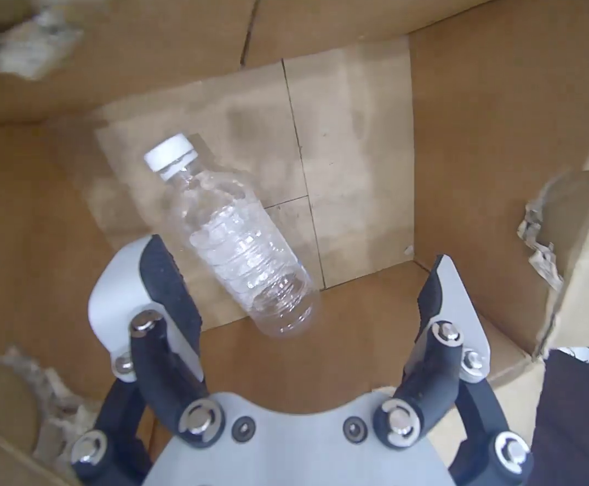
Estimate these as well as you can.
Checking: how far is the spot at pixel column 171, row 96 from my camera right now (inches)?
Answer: Somewhere near 8 inches.
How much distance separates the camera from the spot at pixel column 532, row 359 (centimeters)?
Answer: I'd estimate 17 centimeters.
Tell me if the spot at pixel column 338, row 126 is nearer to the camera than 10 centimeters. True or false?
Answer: False
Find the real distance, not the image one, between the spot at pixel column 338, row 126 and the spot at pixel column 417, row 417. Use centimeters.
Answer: Estimated: 23 centimeters.
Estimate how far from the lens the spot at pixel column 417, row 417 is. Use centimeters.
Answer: The depth is 6 centimeters.
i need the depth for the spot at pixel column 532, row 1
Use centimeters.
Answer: I'd say 12 centimeters.
